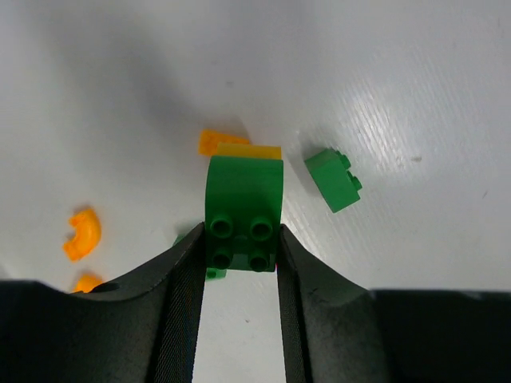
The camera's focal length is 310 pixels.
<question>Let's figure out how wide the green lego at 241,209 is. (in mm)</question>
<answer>roughly 31 mm</answer>
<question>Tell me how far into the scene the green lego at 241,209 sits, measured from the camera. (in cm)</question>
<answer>12.9 cm or so.</answer>
